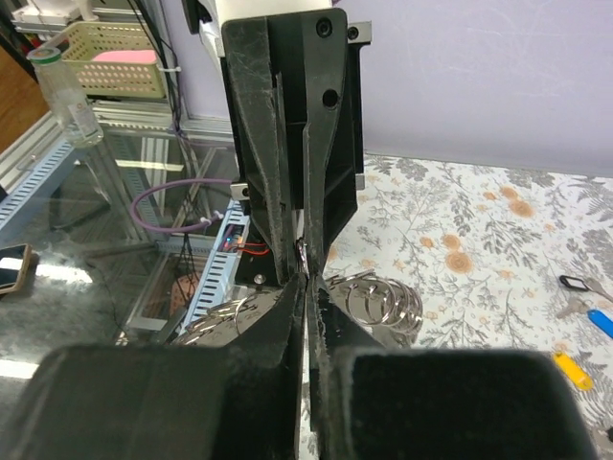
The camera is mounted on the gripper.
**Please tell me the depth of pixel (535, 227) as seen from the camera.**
About 60.6 centimetres.

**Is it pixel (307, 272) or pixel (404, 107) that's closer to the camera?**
Pixel (307, 272) is nearer.

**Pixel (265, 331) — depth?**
The camera is 8.9 centimetres from pixel (265, 331).

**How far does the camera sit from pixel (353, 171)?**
Roughly 19.7 centimetres from the viewpoint.

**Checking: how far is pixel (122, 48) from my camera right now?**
Approximately 97.7 centimetres.

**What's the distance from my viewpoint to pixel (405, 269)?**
I'd estimate 54.3 centimetres.

